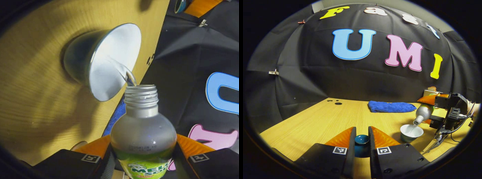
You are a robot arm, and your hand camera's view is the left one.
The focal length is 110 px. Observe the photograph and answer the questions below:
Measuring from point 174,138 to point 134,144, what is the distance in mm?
43

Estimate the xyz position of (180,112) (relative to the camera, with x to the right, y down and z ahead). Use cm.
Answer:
(29.3, 12.6, 45.5)

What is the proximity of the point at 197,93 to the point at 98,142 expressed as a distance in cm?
53.9

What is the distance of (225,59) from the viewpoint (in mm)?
344

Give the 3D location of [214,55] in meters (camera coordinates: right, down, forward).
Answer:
(0.488, -0.221, 0.385)

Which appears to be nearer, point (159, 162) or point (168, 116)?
point (159, 162)

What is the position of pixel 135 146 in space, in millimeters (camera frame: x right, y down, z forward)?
(11, 55, 79)

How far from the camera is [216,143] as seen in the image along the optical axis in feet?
1.02

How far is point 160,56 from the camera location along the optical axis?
0.60 metres

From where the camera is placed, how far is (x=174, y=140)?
8.5cm

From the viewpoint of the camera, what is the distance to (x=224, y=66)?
0.36 metres

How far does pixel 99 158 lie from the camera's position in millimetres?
76

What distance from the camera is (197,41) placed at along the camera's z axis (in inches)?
16.95

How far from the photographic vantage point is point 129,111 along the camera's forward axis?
0.308 ft

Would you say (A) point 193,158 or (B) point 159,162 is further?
(B) point 159,162

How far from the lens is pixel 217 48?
1.181 feet

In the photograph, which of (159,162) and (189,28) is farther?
(189,28)

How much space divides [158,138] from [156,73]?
0.56 metres

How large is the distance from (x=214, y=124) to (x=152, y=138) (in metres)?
0.54

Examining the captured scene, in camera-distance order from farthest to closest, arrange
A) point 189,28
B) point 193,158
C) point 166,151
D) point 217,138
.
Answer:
point 189,28, point 217,138, point 166,151, point 193,158

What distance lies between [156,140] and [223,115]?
57.2 centimetres

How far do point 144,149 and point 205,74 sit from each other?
58.9 cm

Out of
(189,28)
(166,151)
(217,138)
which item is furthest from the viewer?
(189,28)
